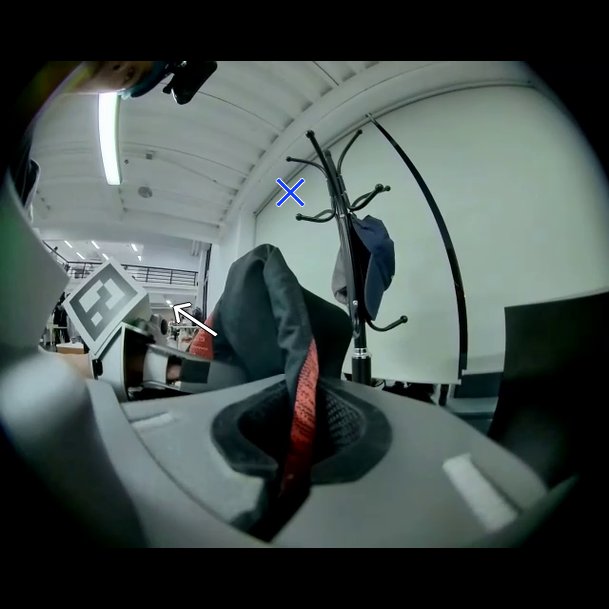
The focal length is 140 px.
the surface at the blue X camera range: 1.2 m
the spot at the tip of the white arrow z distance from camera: 5.5 m
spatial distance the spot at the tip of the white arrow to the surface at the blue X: 7.6 m
